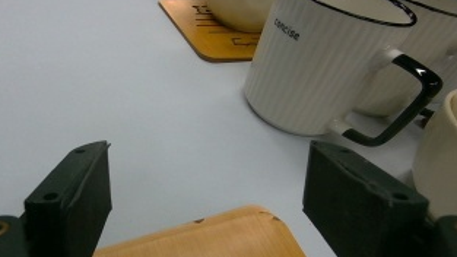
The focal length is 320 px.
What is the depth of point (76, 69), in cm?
25.5
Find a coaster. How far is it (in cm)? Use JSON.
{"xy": [222, 44], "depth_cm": 32.6}
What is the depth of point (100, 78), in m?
0.253
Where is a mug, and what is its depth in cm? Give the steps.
Pixel: (336, 27)
Endpoints: (262, 36), (433, 96)
Size in the image = sqrt((433 - 262)**2 + (96 - 36)**2) = 181 px
Physical size ~ 11.0 cm
Depth = focal length * physical size / size in the image = 320 * 11.0 / 181 = 19.4 cm
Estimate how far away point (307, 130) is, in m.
0.239
